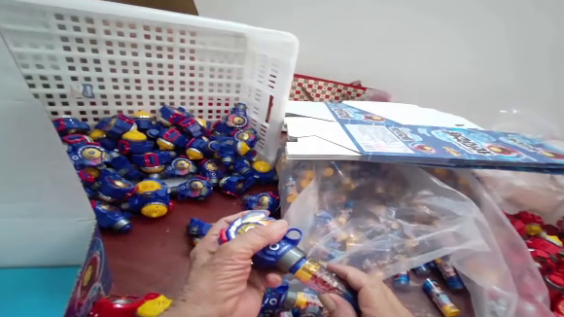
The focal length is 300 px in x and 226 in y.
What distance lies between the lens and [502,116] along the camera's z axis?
97.2cm

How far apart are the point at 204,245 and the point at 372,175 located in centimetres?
46.5

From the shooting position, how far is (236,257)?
0.745 ft

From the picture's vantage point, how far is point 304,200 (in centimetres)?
49.2

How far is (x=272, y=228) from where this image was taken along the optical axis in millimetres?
262

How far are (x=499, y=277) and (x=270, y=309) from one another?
337 millimetres

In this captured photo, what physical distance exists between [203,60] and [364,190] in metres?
0.519

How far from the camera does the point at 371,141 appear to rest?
53.7 centimetres

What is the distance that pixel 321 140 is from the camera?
1.764 feet

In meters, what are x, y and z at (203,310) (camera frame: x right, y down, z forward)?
(-0.051, 0.134, 0.202)

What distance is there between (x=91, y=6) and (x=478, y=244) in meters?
0.734

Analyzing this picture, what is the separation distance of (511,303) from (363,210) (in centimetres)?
26.4

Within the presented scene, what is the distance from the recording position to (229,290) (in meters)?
0.214

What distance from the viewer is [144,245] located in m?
0.505

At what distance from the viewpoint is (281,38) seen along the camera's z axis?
60.3 centimetres

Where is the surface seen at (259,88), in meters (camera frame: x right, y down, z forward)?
(-0.048, -0.215, 0.722)

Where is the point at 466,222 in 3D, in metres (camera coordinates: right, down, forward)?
(0.262, 0.121, 0.405)
